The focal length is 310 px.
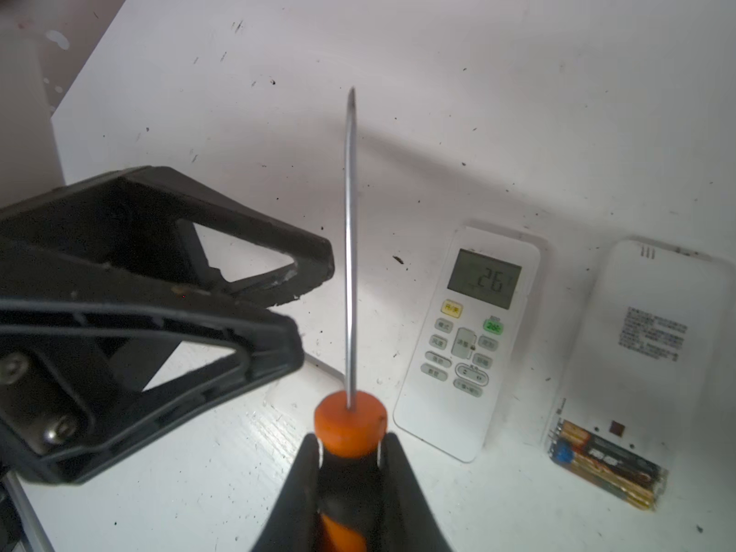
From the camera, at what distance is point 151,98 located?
13.78 inches

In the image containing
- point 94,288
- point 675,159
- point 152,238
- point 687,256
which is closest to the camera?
point 94,288

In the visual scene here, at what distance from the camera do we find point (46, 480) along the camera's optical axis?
8.0 cm

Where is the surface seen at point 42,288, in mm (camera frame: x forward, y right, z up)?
(63, -70, -3)

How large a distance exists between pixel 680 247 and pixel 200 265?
266mm

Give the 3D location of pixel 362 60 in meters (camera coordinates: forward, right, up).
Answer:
(0.281, -0.005, 0.184)

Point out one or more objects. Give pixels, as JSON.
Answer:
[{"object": "orange-handled screwdriver", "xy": [350, 238]}]

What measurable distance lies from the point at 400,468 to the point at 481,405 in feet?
0.415

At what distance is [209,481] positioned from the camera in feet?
0.776

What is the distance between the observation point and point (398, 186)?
0.808 ft

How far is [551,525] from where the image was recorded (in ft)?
0.595

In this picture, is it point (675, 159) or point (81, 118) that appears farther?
point (81, 118)

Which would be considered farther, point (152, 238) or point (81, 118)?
point (81, 118)

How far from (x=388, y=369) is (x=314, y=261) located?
0.128 m

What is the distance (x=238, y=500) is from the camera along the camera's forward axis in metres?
0.228

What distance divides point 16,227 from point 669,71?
1.128 feet

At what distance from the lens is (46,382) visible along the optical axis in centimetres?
7.7

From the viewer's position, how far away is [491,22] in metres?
0.255
